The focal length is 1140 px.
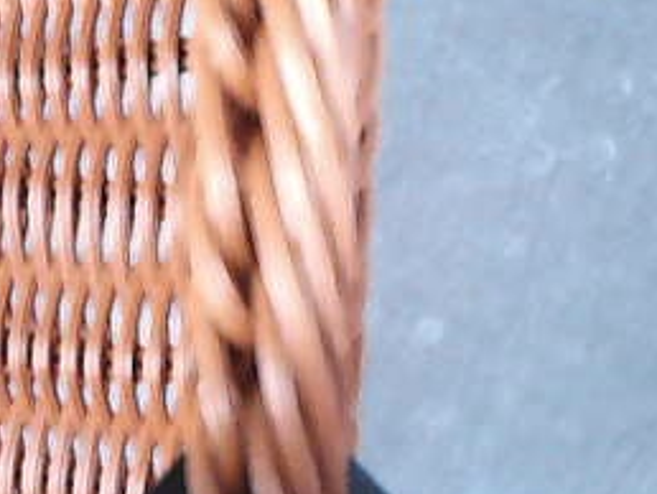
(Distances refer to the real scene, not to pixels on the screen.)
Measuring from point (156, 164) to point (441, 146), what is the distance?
28.7cm

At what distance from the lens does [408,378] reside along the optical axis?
441mm

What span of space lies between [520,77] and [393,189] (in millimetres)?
68

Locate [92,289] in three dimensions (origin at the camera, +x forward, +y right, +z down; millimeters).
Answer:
(189, -39, 7)

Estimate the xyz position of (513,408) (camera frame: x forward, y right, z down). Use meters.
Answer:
(0.433, 0.069, 0.061)

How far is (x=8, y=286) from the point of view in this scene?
199 millimetres

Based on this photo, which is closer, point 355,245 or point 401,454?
point 355,245

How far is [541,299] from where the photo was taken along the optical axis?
441 mm

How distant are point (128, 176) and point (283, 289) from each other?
0.10 meters

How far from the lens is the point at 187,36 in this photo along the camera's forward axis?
0.18 m

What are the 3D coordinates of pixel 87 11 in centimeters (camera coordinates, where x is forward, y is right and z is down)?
(19.4, -4.1, -4.0)

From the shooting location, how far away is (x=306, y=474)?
0.10 metres

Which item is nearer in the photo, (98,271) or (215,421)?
(215,421)

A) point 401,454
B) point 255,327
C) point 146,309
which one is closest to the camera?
point 255,327

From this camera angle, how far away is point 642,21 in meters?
0.46

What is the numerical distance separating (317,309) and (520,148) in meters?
0.37

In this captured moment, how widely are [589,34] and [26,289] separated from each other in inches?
12.72

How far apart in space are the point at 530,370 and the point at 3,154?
27.6 centimetres

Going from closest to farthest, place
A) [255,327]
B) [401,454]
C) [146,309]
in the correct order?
[255,327], [146,309], [401,454]

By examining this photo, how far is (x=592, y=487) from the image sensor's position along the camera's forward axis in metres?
0.42

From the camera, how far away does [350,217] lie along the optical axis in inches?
3.88

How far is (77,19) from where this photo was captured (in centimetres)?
19.5

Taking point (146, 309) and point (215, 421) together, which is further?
point (146, 309)
